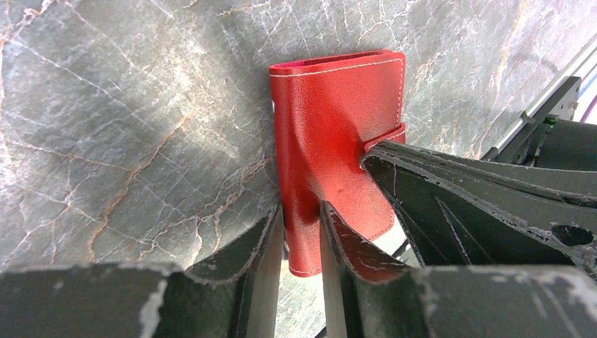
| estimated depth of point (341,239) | 9.5 centimetres |
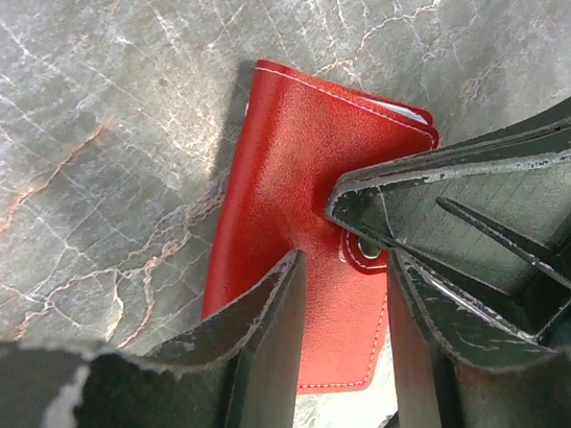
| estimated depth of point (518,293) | 14.4 centimetres |
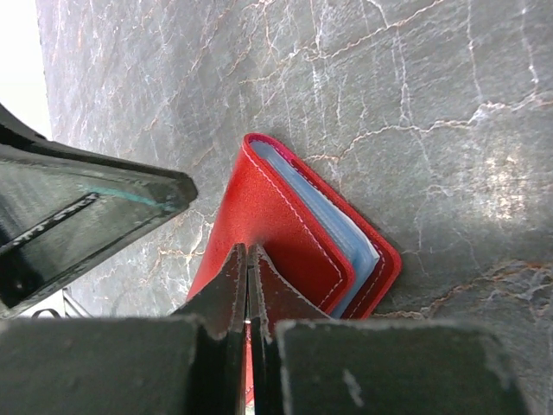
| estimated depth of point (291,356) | 3.3 centimetres |
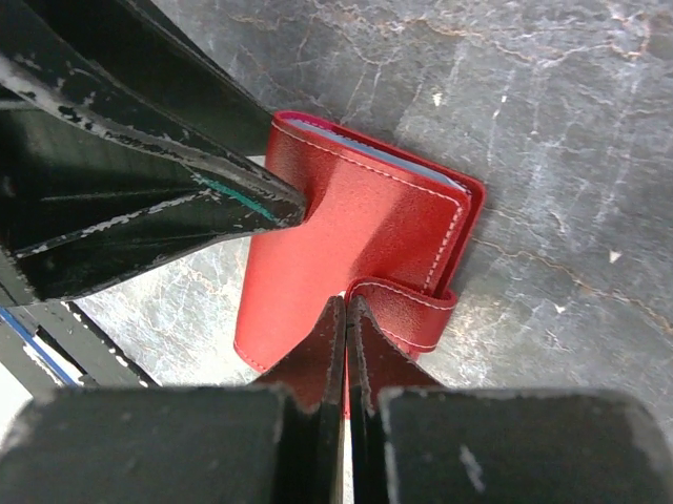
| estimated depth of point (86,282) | 12.9 centimetres |
